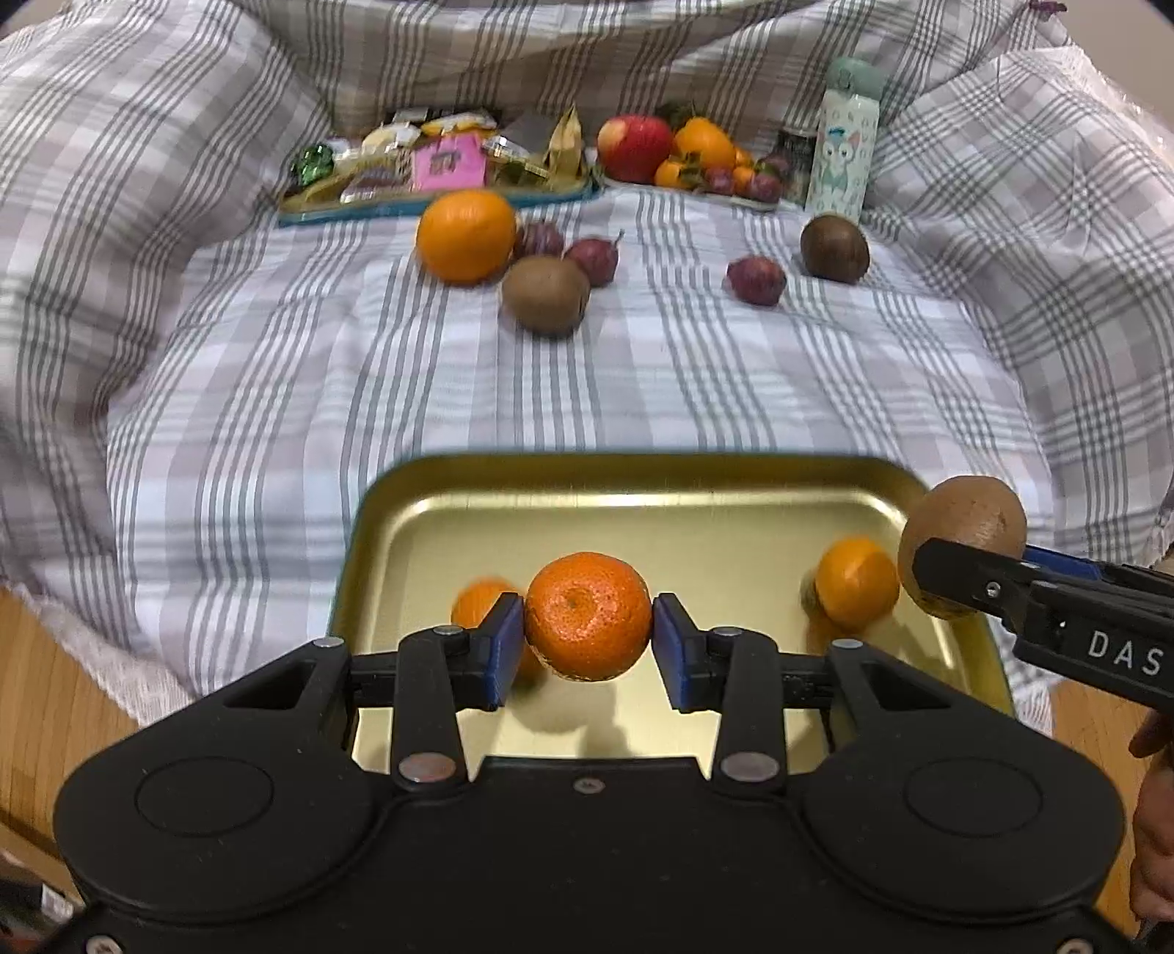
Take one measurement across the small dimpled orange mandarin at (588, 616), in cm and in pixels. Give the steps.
Physical size ≈ 3.7 cm
Edge pixels: (588, 551), (588, 681)
Apparent size = 681 − 551 = 130 px
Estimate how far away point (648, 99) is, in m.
0.511
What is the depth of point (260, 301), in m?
0.358
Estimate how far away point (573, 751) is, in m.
0.215
